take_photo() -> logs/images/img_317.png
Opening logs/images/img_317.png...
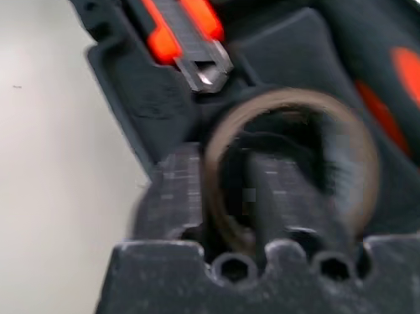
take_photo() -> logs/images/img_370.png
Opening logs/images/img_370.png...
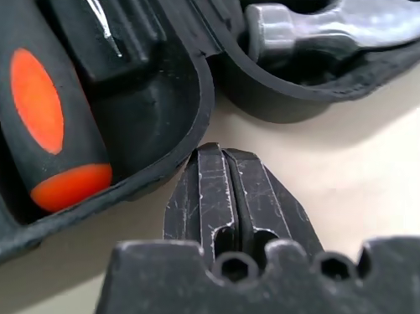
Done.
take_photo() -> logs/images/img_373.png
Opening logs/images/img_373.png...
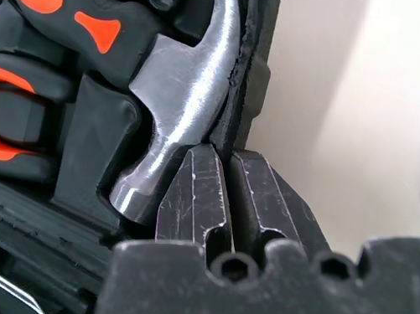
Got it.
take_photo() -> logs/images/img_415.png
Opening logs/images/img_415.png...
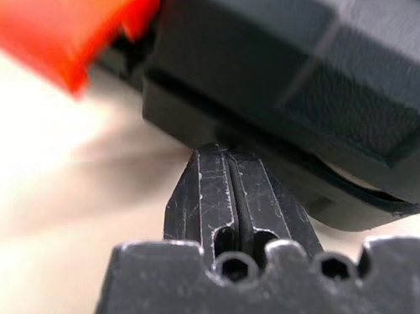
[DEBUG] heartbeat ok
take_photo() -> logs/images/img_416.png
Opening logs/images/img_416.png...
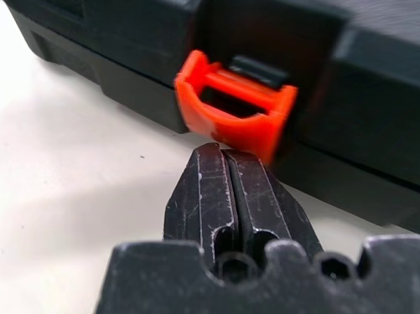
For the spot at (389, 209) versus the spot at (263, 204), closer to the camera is the spot at (263, 204).
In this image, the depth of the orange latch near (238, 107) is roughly 3.4 in.
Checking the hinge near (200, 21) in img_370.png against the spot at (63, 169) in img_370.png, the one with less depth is the spot at (63, 169) in img_370.png.
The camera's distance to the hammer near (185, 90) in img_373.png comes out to 4.2 in.
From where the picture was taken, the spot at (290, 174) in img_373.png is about 5.3 in away.
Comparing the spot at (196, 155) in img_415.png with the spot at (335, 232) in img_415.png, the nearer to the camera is the spot at (196, 155) in img_415.png.
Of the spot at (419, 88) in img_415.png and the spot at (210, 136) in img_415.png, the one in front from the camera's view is the spot at (419, 88) in img_415.png.
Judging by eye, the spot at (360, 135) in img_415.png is 2.7 in from the camera.
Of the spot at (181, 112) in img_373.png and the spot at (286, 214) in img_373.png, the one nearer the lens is the spot at (286, 214) in img_373.png.
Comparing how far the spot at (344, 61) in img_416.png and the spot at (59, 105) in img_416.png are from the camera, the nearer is the spot at (344, 61) in img_416.png.
